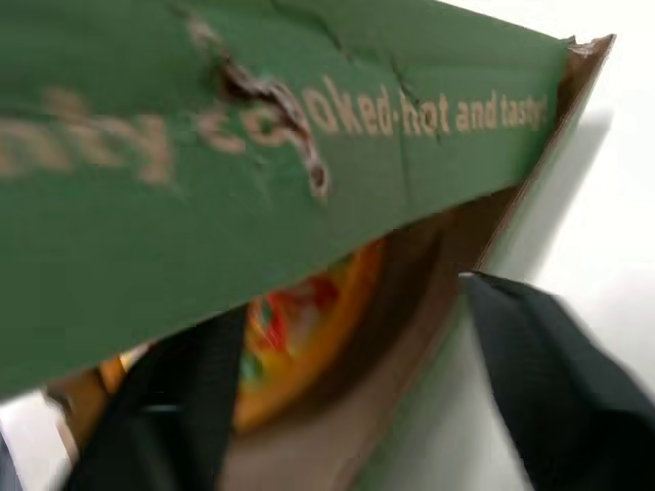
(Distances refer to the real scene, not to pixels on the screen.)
The vector from the point at (436, 249) to the point at (336, 54) has a length of 10 cm.
The vector from the point at (247, 165) to the point at (384, 95) has a length of 4 cm.
The vector from the point at (379, 35) to the point at (217, 350) has a length of 7 cm.
The estimated depth of the point at (217, 350) from the camera is 7 cm.
Seen from the camera, of the point at (247, 165) and the point at (379, 35) the further one is the point at (379, 35).
The point at (436, 249) sits 16 cm from the camera.
